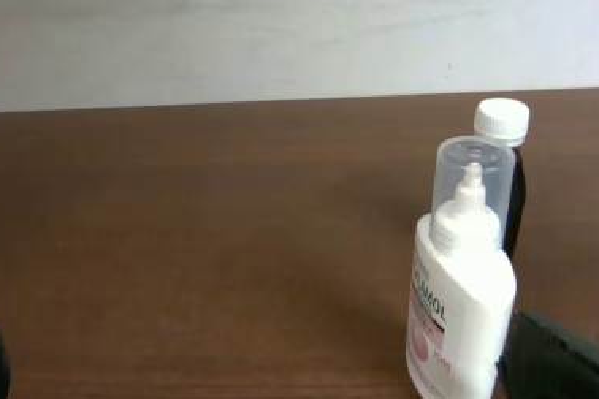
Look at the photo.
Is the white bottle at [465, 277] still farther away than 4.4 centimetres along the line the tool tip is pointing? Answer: yep
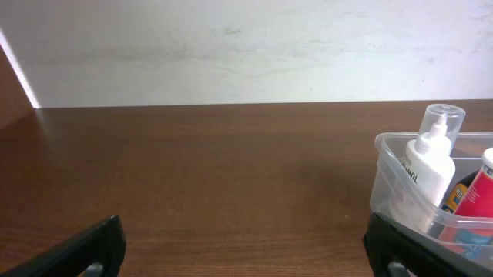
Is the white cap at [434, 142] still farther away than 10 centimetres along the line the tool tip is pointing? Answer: yep
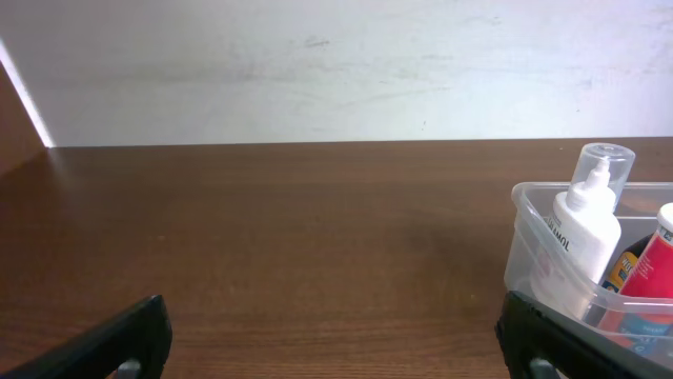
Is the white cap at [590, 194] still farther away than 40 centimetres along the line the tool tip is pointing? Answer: nope
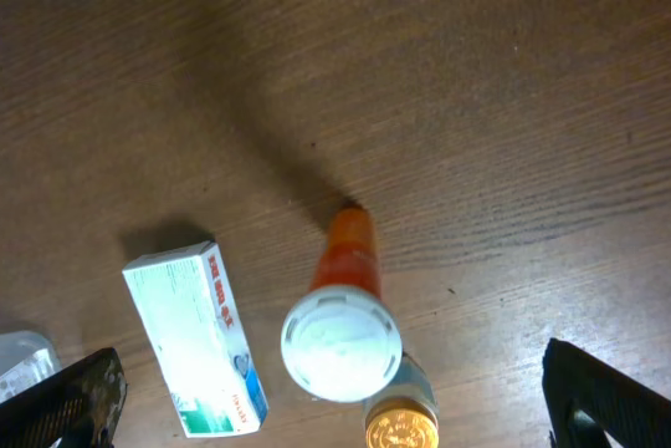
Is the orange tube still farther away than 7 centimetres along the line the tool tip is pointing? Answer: nope
